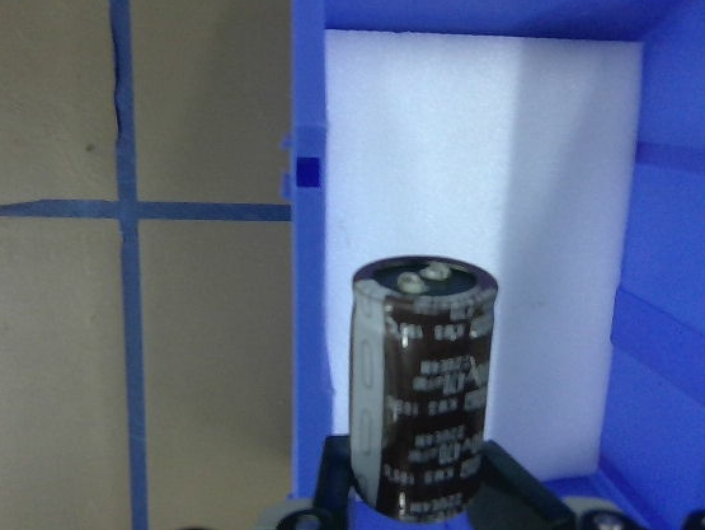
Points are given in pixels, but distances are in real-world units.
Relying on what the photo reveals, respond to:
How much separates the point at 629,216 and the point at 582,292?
0.052 metres

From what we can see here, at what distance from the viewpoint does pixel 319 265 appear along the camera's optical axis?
0.700ft

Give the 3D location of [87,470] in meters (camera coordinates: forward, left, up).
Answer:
(0.365, 0.161, -0.125)

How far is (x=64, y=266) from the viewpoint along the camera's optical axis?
331 millimetres

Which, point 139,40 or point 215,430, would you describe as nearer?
point 139,40

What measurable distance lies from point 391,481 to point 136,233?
0.811 ft

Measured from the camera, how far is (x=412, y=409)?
4.88 inches

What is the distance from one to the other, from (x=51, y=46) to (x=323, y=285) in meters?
0.204

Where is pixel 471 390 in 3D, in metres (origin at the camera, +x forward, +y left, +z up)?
(0.127, -0.026, -0.027)

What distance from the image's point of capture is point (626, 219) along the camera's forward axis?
0.337m

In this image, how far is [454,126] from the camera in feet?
1.029

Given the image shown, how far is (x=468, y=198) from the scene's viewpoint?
0.324 metres

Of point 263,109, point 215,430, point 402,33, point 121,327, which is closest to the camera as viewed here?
point 402,33

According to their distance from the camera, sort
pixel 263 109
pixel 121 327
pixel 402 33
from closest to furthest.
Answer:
pixel 402 33
pixel 263 109
pixel 121 327

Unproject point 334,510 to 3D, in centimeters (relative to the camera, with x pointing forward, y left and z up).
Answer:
(11.8, 0.3, -4.9)

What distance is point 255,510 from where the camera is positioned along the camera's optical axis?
0.384 m

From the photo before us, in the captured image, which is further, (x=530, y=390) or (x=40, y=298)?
(x=530, y=390)

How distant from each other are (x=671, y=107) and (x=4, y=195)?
1.162 ft

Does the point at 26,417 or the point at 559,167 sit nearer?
the point at 559,167

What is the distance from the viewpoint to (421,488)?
0.423 feet

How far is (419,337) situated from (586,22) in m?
0.246

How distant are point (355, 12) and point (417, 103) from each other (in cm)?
5.7

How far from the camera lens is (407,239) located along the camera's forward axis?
32.6 cm
